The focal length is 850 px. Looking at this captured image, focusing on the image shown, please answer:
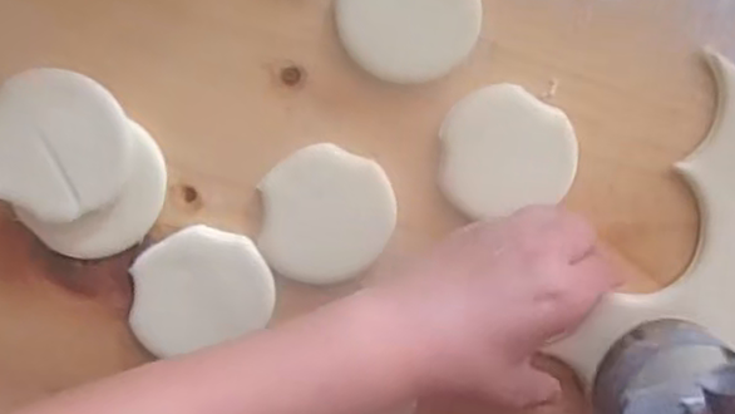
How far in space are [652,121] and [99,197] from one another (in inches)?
11.40

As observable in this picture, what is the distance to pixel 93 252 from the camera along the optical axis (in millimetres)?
436

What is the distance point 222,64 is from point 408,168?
10.9 cm

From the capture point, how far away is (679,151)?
45.2 centimetres

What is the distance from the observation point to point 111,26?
436mm

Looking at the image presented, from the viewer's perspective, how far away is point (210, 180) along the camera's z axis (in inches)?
17.39

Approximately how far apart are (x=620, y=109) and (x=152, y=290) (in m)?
0.263

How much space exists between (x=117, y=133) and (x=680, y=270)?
303mm

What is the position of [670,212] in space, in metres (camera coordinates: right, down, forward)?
(0.166, 0.003, 0.455)

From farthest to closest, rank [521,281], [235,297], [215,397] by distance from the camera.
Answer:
1. [235,297]
2. [521,281]
3. [215,397]

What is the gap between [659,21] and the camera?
0.445 m

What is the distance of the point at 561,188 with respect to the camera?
444mm

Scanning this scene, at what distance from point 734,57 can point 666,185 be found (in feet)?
0.259

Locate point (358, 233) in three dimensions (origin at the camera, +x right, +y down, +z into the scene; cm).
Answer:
(-0.4, 1.4, 44.1)

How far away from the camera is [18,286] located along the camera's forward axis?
0.447 metres

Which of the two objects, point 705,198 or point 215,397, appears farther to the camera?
point 705,198

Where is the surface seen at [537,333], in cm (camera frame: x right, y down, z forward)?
(7.7, 5.7, 38.3)

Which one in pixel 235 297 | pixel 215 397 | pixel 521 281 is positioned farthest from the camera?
pixel 235 297

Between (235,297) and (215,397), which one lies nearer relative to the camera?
(215,397)

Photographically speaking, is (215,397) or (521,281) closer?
(215,397)

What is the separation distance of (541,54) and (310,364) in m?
0.205

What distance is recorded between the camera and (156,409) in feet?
1.093

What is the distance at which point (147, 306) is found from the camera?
1.435 ft
